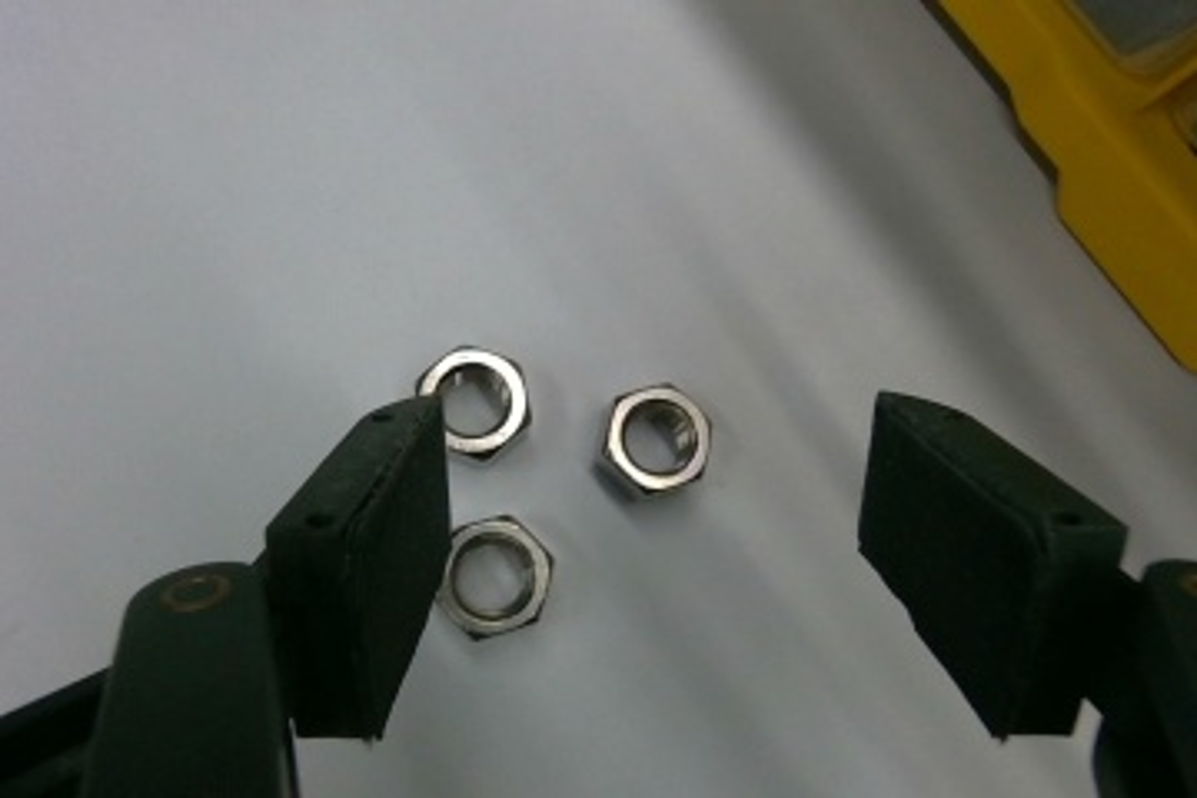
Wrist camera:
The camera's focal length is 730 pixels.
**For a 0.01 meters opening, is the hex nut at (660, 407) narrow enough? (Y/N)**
N

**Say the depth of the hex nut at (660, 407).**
roughly 15 centimeters

